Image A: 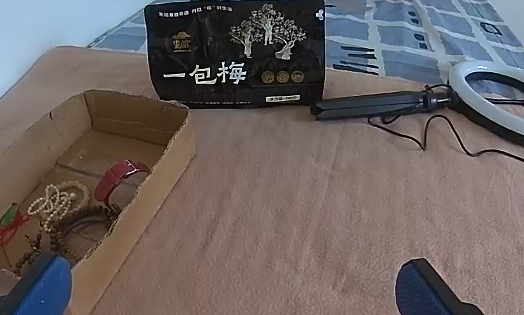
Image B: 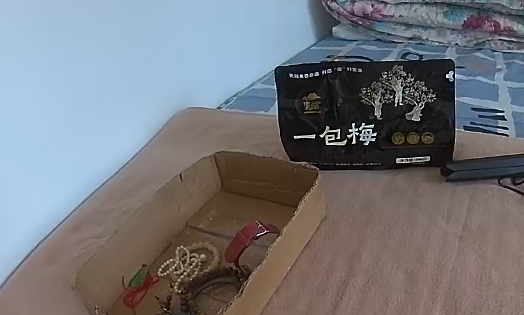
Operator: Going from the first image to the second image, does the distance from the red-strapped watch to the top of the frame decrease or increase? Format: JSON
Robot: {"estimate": "increase"}
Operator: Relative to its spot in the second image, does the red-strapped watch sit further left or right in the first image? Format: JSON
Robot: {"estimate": "left"}
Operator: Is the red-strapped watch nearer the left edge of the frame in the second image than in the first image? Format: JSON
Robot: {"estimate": "no"}
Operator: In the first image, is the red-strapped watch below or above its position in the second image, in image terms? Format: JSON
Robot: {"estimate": "above"}
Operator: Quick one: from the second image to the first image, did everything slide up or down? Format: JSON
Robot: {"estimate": "up"}
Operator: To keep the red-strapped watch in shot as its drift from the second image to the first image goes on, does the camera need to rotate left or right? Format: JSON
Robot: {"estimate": "left"}
